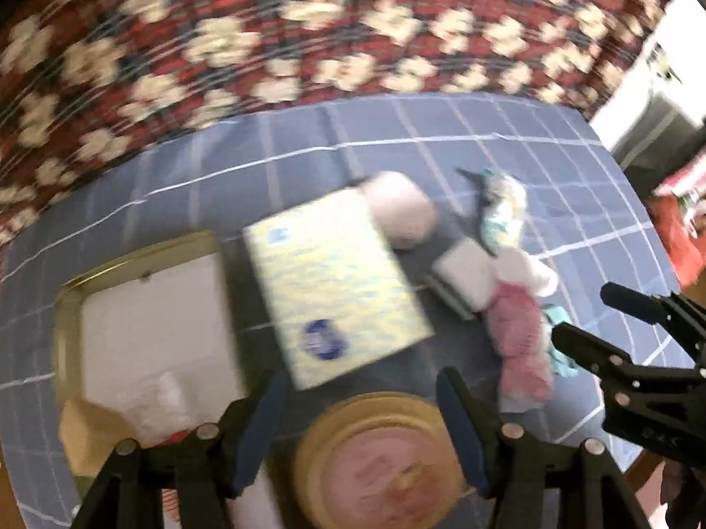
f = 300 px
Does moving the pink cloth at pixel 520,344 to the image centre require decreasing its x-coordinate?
Yes.

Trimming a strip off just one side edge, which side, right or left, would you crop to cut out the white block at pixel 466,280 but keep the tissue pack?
Right.

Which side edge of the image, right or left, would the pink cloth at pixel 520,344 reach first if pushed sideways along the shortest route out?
Right.

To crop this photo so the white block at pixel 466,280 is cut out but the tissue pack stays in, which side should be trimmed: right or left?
Right.

